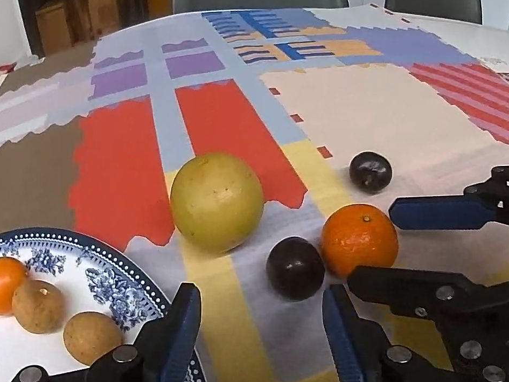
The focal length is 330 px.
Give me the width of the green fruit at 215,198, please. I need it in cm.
approximately 4.7 centimetres
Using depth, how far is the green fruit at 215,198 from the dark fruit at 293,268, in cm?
approximately 4.8 centimetres
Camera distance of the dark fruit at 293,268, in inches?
approximately 5.8 inches
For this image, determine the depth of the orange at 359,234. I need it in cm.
approximately 14.8 centimetres
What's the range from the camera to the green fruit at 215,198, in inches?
approximately 5.9 inches
